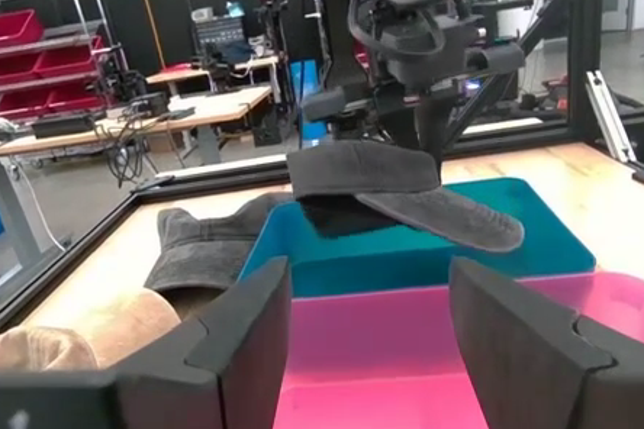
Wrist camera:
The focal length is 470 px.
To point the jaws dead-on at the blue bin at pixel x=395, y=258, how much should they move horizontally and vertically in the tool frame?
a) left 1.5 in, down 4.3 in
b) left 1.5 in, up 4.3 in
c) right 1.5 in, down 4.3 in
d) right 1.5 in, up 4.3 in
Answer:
c) right 1.5 in, down 4.3 in
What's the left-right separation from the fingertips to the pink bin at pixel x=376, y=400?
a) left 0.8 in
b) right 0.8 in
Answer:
b) right 0.8 in
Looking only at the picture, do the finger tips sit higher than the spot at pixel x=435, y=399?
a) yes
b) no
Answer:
a) yes
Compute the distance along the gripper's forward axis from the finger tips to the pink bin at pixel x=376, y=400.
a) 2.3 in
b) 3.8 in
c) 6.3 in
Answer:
c) 6.3 in
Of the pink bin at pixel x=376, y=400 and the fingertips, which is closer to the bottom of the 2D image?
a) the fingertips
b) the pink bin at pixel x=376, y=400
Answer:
b) the pink bin at pixel x=376, y=400
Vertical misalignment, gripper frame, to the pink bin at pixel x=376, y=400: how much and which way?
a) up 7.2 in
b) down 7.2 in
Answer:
b) down 7.2 in
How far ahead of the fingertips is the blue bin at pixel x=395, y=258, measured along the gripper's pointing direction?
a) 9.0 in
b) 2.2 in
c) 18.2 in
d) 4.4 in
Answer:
a) 9.0 in
